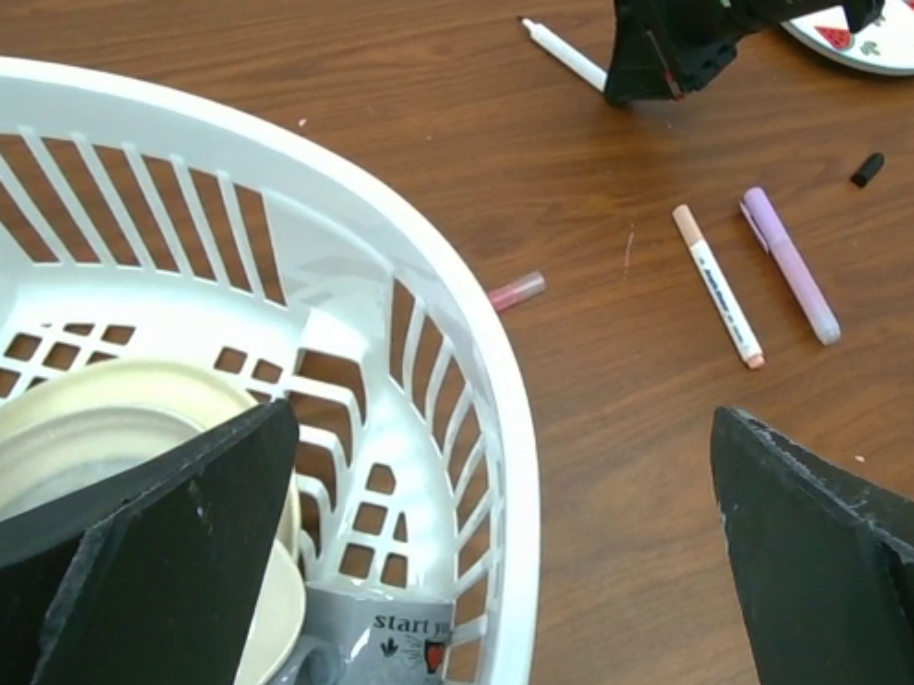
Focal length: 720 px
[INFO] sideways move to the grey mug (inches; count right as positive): -2
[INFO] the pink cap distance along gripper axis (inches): 9
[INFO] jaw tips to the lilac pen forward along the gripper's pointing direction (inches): 10
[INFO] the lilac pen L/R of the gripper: right
